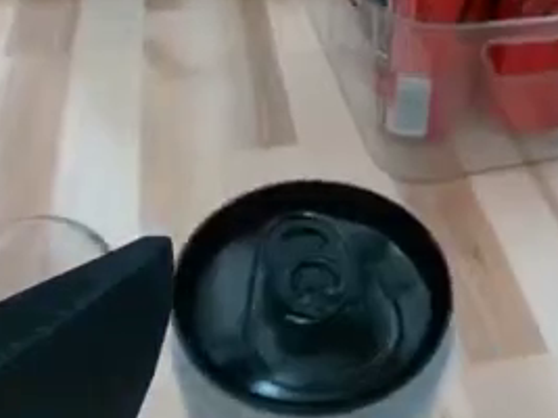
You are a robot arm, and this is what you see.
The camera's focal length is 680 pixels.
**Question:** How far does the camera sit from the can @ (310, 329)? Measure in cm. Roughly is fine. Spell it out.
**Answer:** thirteen centimetres

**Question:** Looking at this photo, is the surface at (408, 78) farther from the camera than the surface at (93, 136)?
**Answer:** no

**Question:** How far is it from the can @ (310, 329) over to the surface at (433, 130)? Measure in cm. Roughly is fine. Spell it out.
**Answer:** twenty-five centimetres

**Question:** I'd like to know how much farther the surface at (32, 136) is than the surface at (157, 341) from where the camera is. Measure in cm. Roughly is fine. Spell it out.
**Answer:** thirty centimetres

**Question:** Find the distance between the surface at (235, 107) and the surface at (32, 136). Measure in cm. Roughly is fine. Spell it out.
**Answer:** twelve centimetres

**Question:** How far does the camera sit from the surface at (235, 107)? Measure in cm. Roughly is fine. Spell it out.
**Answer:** forty-two centimetres

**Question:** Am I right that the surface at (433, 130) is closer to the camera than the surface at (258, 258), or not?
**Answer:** no

